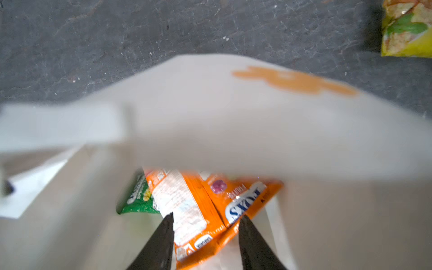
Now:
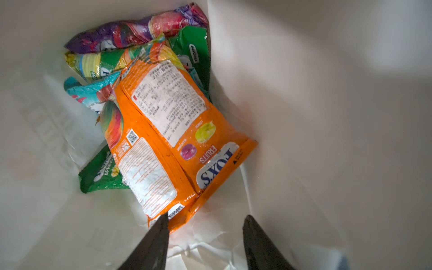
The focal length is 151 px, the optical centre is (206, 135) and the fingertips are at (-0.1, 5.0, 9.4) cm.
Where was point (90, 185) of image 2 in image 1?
[124, 207]
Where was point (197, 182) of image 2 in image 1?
[226, 215]
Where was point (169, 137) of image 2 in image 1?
[201, 171]
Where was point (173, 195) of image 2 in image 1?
[202, 226]
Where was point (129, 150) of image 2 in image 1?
[163, 179]
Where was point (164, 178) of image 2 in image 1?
[195, 209]
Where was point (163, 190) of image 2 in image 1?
[194, 219]
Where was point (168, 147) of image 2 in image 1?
[199, 180]
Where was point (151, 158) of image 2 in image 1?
[183, 189]
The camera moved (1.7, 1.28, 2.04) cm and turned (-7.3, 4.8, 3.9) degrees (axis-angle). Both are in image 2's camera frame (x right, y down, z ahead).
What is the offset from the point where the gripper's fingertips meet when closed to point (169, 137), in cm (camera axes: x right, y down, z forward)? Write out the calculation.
Same point in image 1: (201, 171)
Lens distortion: small
With the camera's turn undone = (201, 171) rotated by (7.3, -4.8, -3.9) degrees = (190, 152)
Disparity in x = 190 − 169 = 21 px
Pixels from centre = 190 − 206 = -16 px
Depth = (focal length × move right − pixels from centre × move ahead) / disparity = (151 × 1.7 − (-16) × 2.04) / 21 = (256.7 − (-32.64)) / 21 = 289.34 / 21 = 13.8 cm
Right of the camera = (x − centre x) × depth / focal length = (169 − 206) × 13.8 / 151 = -3.4 cm
Down from the camera = (y − centre y) × depth / focal length = (137 − 135) × 13.8 / 151 = 0.2 cm
From the fingertips = (right, down, depth) − fingertips = (-3.4, 0.2, 13.8) − (-0.1, 5.0, 9.4) = (-3.3, -4.8, 4.4) cm
Between the fingers? no
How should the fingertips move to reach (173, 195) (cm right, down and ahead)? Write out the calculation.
Same point in image 1: (202, 226)
Lens distortion: small
With the camera's turn undone = (202, 226) rotated by (7.3, -4.8, -3.9) degrees = (195, 202)
Disparity in x = 195 − 173 = 22 px
Pixels from centre = 195 − 206 = -11 px
Depth = (focal length × move right − pixels from centre × move ahead) / disparity = (151 × 1.7 − (-11) × 2.04) / 22 = (256.7 − (-22.44)) / 22 = 279.14 / 22 = 12.7 cm
Right of the camera ≈ -2.8 cm
Down from the camera ≈ 4.7 cm
From the fingertips = (right, down, depth) − fingertips = (-2.8, 4.7, 12.7) − (-0.1, 5.0, 9.4) = (-2.7, -0.3, 3.3) cm
Between the fingers? no
